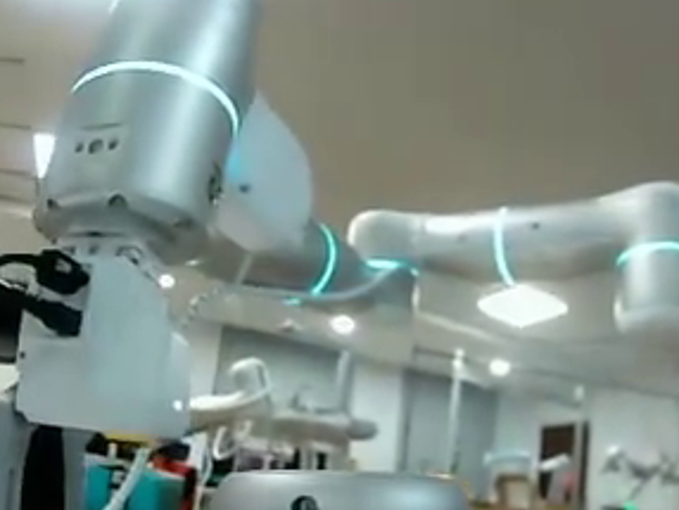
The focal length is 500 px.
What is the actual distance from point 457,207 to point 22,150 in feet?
9.098

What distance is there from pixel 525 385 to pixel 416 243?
4.854 metres

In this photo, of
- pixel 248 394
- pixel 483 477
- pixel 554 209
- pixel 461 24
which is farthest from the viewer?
pixel 483 477

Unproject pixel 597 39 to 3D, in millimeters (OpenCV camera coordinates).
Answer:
(998, -941, 1720)

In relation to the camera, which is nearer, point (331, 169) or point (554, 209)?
point (554, 209)

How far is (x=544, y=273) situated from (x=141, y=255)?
1.585ft

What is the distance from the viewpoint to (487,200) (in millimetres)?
2920

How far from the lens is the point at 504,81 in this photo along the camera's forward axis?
2.078 meters

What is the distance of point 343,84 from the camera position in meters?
2.271

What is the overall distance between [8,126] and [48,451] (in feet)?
10.228

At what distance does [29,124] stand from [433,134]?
227.8cm

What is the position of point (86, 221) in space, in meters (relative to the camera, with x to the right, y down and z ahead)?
(-0.114, -0.021, 0.210)

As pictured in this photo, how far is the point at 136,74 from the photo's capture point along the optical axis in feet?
0.741

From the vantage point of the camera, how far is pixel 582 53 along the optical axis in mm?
1814

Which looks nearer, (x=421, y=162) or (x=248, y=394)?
(x=248, y=394)

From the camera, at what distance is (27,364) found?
0.178 m

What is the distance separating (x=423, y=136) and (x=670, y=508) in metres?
2.984

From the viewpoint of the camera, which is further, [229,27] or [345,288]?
[345,288]

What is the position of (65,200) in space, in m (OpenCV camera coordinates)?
(-0.122, -0.031, 0.204)

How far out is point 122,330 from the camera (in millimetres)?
196

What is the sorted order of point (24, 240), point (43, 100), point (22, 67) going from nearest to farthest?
point (22, 67), point (43, 100), point (24, 240)

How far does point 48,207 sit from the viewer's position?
20.9cm

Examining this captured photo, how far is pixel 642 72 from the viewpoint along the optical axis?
1.784 meters
